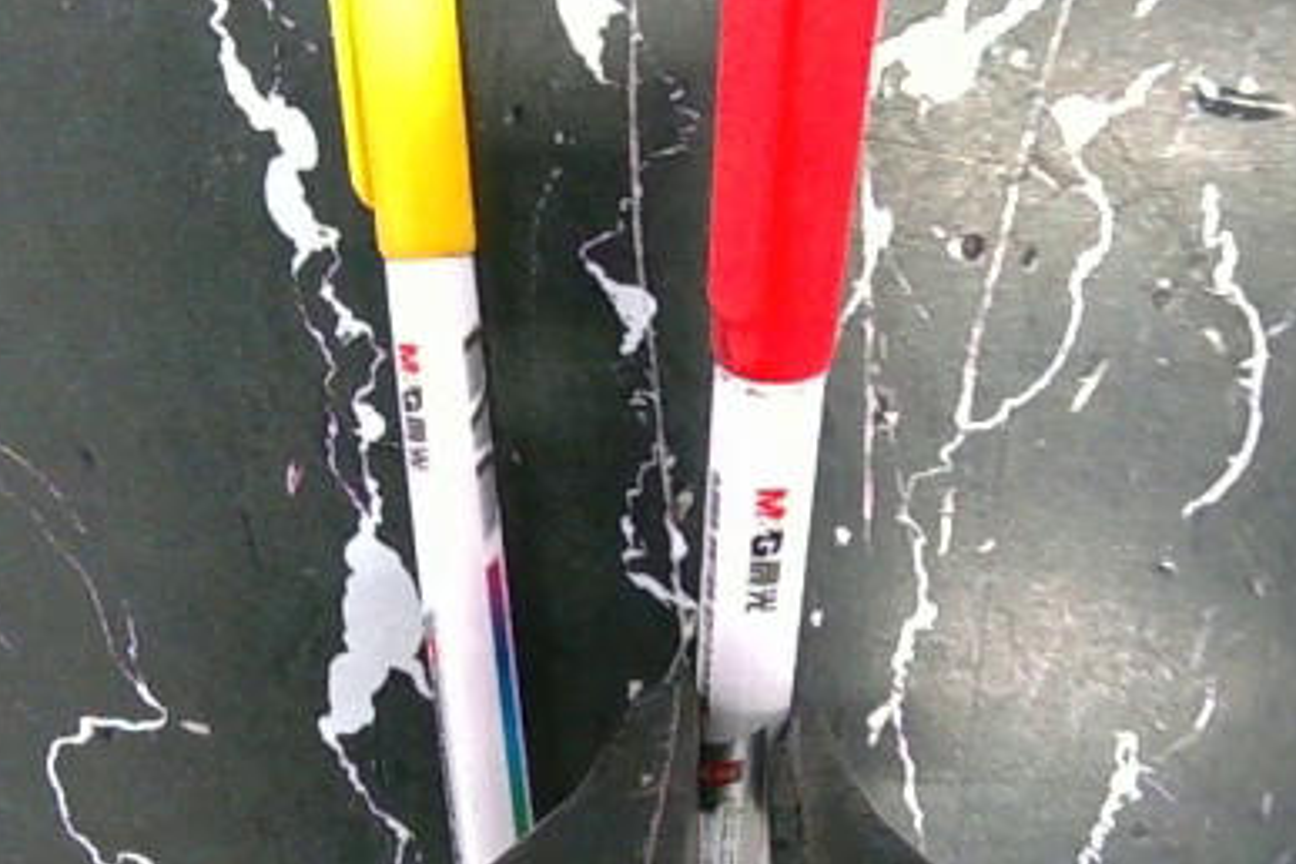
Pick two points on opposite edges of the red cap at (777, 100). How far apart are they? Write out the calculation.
Actual size ~ 1.1 cm
Endpoints: (719, 97), (866, 105)
Size in pixels = sqrt((866 - 719)**2 + (105 - 97)**2) = 147 px
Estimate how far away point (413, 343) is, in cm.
15.0
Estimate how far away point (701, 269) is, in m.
0.158
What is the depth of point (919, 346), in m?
0.161
